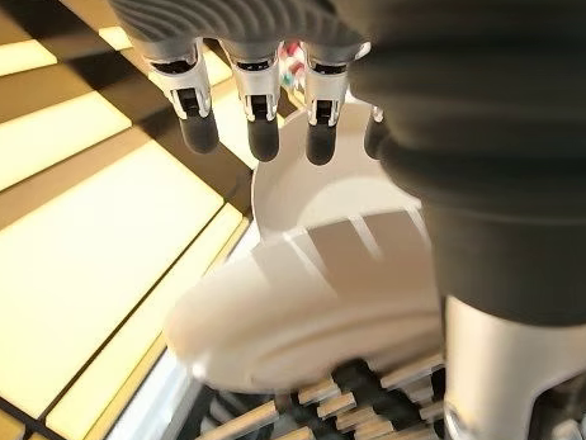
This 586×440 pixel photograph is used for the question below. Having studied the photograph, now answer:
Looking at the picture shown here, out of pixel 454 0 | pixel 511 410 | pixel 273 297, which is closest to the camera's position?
pixel 454 0

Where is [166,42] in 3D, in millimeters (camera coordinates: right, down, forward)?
(-29, -41, 91)

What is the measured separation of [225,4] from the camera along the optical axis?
0.255ft

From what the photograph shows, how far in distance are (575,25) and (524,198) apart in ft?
0.07

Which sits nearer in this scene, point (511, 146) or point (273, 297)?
point (511, 146)

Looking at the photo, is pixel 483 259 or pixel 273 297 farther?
pixel 273 297

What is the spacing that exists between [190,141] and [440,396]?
0.19m

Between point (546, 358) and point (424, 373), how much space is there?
0.514 feet

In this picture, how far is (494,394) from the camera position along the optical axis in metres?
0.08

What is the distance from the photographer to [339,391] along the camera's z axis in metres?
0.23

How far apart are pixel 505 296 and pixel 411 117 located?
0.105ft

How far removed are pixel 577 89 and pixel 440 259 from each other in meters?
0.03

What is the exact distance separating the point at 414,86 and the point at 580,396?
71 mm

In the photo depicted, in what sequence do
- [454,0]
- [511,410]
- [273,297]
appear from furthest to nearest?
[273,297] → [511,410] → [454,0]

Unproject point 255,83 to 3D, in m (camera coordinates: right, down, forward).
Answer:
(-0.013, -0.049, 0.144)

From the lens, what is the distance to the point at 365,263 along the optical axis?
17.4 centimetres

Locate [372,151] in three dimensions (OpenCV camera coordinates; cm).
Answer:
(2.7, -2.3, 13.7)

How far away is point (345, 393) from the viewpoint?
220 millimetres

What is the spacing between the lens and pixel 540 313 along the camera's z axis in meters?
0.06

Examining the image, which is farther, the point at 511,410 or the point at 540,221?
the point at 511,410

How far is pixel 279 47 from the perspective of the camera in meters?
0.14

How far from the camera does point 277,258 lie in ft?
0.60

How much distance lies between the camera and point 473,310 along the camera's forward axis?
68 mm
